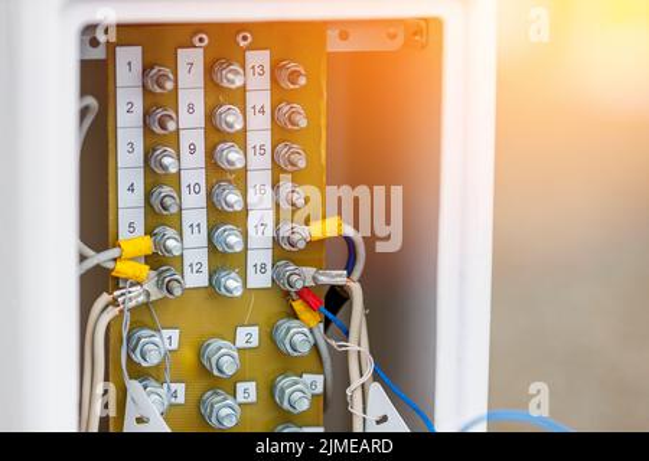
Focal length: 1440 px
In this image, the depth of the numbered label at (258, 150) is roughly 0.546 m.
The white label strip at (260, 169) and the white wire at (82, 134) sit about 0.068 m from each other.
Looking through the camera, the white label strip at (260, 169) is about 0.547 m away.
Taking depth into account, the numbered label at (258, 150) and the blue wire at (384, 376) are 0.102 m apart.
